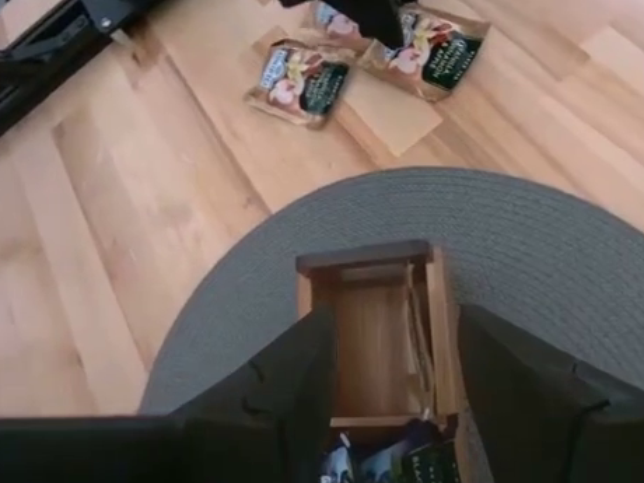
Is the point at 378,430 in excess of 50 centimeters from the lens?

no

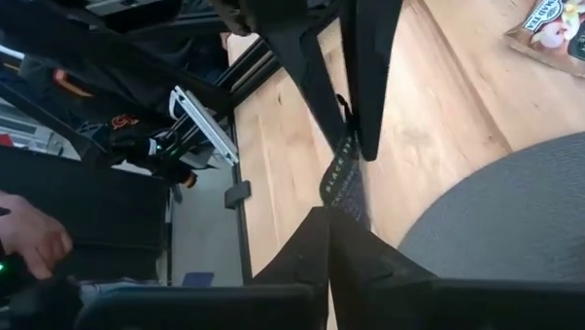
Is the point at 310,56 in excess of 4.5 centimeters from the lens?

yes

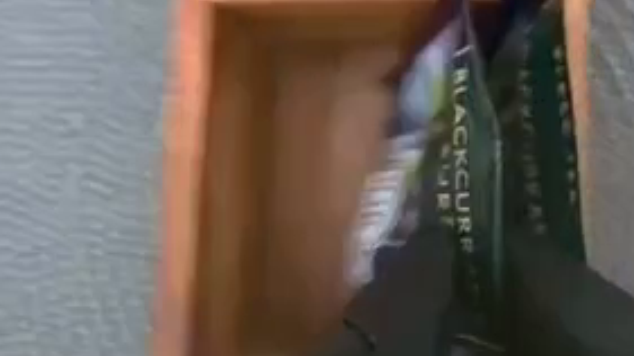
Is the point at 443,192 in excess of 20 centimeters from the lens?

no

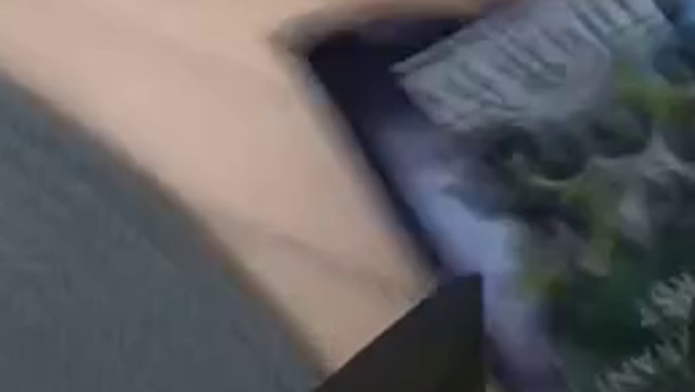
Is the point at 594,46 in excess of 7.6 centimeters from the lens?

yes

